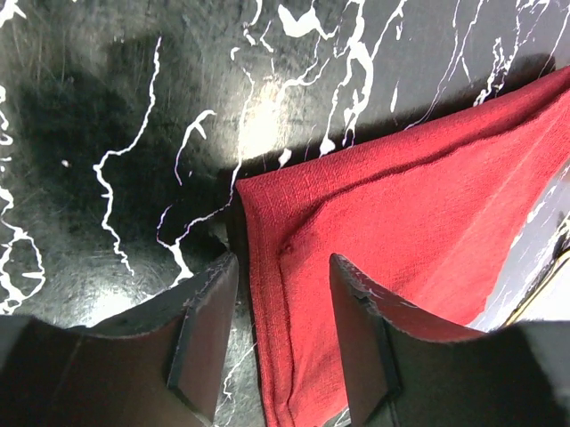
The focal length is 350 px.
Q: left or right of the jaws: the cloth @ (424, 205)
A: right
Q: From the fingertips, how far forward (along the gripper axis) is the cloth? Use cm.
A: 5.1 centimeters
